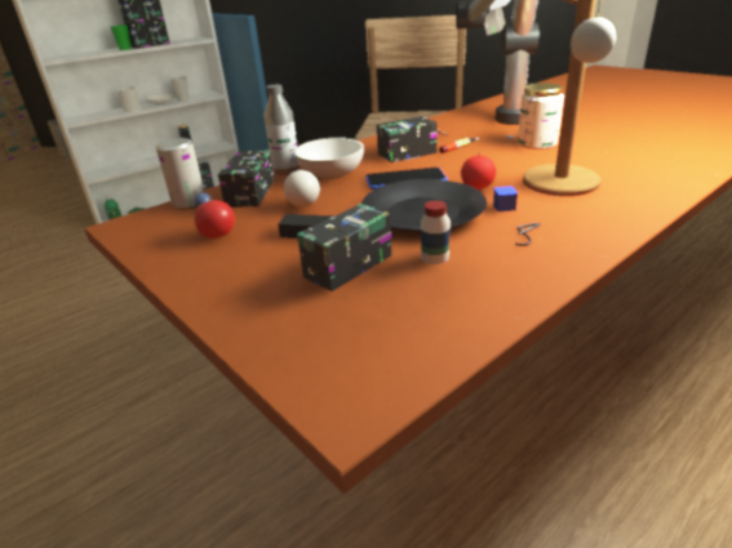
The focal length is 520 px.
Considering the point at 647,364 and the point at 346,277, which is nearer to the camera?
the point at 346,277

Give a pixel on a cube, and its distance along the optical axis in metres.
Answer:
[505, 199], 0.900 metres

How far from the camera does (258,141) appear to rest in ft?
8.60

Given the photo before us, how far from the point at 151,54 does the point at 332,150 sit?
181.8cm

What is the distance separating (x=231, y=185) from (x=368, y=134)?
1.25 metres

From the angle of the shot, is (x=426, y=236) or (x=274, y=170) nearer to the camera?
(x=426, y=236)

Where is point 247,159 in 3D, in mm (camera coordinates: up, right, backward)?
(229, -236, -1034)

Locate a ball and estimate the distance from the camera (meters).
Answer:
(593, 40), 0.694 meters

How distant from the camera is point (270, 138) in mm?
1105

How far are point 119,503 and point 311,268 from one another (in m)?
0.91

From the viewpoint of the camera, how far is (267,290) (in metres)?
0.74

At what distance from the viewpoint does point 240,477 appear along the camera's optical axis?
127.5 cm

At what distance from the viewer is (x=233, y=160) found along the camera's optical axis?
1.03 metres

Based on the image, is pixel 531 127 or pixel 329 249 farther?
pixel 531 127

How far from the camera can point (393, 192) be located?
98.3 cm

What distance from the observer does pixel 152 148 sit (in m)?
2.68

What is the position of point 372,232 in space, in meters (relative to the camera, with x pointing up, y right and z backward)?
(0.060, 0.009, -0.747)

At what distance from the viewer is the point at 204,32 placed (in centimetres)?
255.4

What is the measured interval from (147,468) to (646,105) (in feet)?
5.44

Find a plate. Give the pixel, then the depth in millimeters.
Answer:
[421,191], 989 millimeters

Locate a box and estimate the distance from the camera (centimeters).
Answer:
(345, 246), 71.3 centimeters
